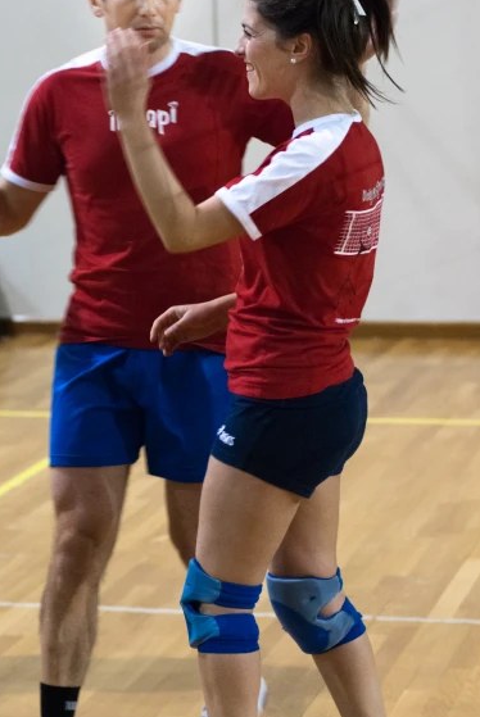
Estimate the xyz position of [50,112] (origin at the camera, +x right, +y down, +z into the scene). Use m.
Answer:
(-0.39, -0.50, 5.87)

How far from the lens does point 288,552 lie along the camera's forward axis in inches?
213

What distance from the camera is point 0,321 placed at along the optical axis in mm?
16755

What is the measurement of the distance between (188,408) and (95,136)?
594mm

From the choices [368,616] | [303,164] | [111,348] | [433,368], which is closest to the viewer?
[303,164]

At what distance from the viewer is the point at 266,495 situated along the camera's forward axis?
5.04 m

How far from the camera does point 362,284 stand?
5.12 m

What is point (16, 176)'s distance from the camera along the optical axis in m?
6.00

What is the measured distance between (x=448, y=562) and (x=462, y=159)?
23.2ft

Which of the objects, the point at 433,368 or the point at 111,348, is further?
the point at 433,368

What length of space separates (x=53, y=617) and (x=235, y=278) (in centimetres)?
81

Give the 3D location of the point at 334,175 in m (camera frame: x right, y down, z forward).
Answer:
(0.16, -0.30, 4.75)

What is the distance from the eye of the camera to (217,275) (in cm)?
593

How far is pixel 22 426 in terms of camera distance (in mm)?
12473

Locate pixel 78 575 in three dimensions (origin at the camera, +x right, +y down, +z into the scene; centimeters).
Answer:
(-33, 44, 581)

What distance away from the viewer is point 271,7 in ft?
15.8

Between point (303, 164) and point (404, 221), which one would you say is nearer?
point (303, 164)

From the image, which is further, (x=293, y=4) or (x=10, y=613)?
(x=10, y=613)

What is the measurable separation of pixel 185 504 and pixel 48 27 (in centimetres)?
1034

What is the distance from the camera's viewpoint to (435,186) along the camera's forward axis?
1572 centimetres

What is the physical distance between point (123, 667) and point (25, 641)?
0.46m

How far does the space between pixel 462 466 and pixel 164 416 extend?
200 inches

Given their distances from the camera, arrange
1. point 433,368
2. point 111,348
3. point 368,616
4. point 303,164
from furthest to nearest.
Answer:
1. point 433,368
2. point 368,616
3. point 111,348
4. point 303,164
